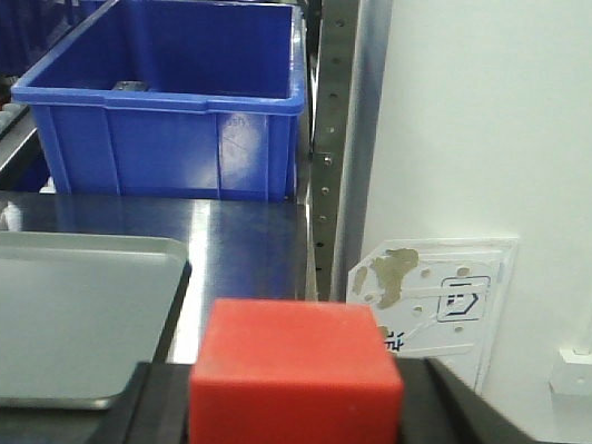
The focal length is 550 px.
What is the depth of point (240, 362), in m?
0.090
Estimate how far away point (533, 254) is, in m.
1.026
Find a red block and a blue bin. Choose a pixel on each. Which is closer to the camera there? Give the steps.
Red block: at (297, 392), depth ≈ 8.6 cm
Blue bin: at (210, 132), depth ≈ 68.8 cm
Comparison: 8.6 < 68.8
Closer: red block
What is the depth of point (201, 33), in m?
1.051
